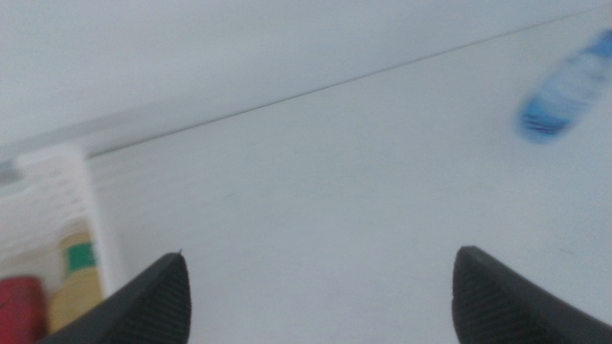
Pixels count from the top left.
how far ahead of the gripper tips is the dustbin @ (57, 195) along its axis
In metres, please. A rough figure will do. 0.29 metres.
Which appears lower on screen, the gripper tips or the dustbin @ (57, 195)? In the photo, the gripper tips appear lower than the dustbin @ (57, 195).
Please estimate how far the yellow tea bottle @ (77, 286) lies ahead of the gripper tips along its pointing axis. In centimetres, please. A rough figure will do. Around 24 centimetres forward.
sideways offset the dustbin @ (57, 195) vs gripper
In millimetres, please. Roughly 244 millimetres left.
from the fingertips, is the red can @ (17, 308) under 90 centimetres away Yes.
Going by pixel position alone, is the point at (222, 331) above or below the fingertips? In the camera image, the point at (222, 331) is below the fingertips.
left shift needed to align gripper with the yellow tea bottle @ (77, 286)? Yes.
